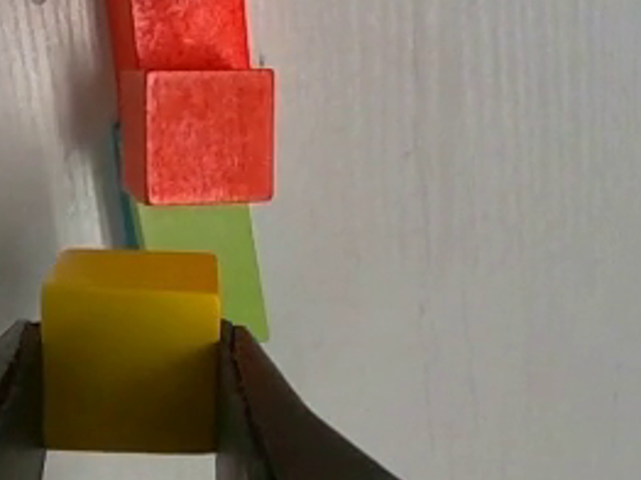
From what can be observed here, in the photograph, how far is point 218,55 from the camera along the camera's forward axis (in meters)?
0.199

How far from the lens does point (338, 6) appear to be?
23.3 cm

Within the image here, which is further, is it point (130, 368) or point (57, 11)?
point (57, 11)

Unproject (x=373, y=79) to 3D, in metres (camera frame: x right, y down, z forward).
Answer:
(0.012, -0.040, 0.241)

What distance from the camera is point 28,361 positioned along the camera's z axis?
0.122 meters

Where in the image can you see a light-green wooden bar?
[236,277]

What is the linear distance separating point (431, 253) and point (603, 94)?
0.063 meters

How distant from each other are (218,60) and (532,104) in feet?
0.319

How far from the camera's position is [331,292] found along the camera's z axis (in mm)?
252

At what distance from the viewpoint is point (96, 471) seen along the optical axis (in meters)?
0.239

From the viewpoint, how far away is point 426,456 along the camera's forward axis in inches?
10.87

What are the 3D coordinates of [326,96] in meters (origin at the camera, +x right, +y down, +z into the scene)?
(0.001, -0.035, 0.237)

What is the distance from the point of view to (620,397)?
29.7cm

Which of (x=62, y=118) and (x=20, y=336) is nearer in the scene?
(x=20, y=336)

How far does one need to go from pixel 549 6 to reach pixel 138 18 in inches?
4.53

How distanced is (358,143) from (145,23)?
0.234ft

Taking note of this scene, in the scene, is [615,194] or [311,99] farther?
[615,194]

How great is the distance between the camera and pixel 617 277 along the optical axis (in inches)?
11.23
